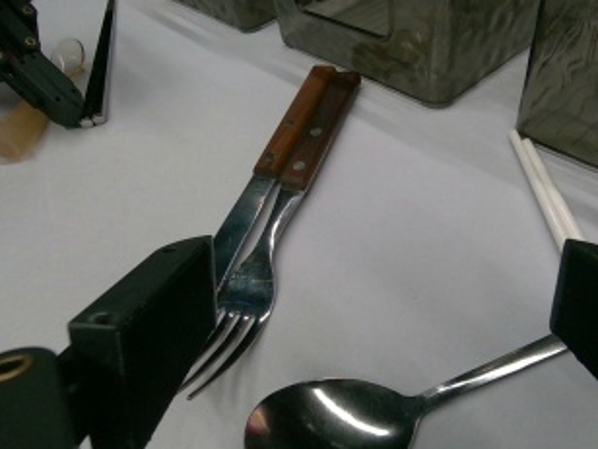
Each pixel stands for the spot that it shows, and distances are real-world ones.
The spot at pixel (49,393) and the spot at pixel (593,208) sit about 190 mm from each other.
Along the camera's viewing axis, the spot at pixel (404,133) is 219 mm out.
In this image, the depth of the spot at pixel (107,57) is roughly 351 mm.
